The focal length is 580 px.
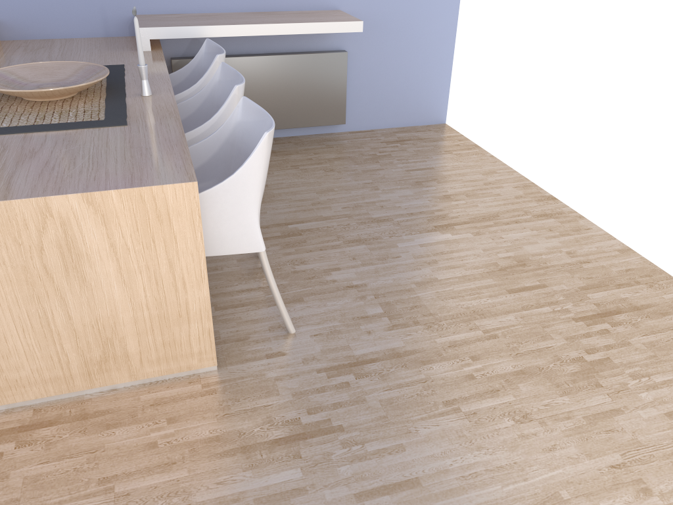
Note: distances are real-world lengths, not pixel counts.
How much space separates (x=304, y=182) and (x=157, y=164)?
5.68ft

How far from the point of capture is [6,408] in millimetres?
1876

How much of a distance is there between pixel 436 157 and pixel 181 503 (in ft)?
9.40

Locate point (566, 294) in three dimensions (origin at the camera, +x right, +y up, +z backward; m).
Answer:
(0.99, -0.18, -2.51)

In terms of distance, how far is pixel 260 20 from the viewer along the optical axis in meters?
3.45

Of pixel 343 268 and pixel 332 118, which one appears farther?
pixel 332 118

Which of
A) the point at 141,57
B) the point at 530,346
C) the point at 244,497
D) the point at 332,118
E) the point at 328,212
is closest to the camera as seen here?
the point at 244,497

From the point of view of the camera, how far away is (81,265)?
1713 millimetres

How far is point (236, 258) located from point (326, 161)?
1308 mm

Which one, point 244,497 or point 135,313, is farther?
point 135,313

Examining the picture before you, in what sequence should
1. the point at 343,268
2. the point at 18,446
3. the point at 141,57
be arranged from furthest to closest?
the point at 343,268
the point at 141,57
the point at 18,446

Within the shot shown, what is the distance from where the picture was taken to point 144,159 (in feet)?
6.01

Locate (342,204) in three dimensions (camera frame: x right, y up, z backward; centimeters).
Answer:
(3, 26, -323)

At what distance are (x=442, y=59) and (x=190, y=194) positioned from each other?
10.1 ft

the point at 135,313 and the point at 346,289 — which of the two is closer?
the point at 135,313

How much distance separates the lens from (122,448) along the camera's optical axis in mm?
1750

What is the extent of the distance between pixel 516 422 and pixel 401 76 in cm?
298

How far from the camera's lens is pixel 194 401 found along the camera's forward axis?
1921 millimetres

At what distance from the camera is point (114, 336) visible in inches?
73.4

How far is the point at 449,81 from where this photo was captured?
14.3ft

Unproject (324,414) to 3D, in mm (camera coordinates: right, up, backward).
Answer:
(-39, -523, -1883)

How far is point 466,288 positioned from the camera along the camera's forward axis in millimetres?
2532

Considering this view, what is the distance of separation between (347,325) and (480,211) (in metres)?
1.28
